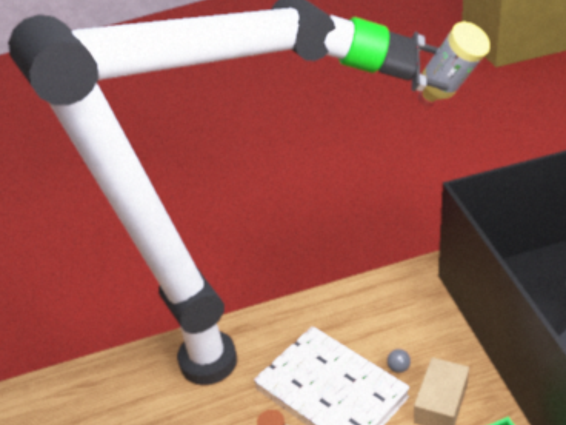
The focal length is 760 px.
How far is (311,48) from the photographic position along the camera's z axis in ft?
3.67

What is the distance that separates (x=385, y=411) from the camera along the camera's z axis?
3.701ft

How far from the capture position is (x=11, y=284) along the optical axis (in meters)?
2.51

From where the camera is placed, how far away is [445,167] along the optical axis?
107.66 inches

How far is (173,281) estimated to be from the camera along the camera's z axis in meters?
1.10

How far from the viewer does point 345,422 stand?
3.683 feet

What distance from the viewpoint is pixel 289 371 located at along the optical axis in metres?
1.21
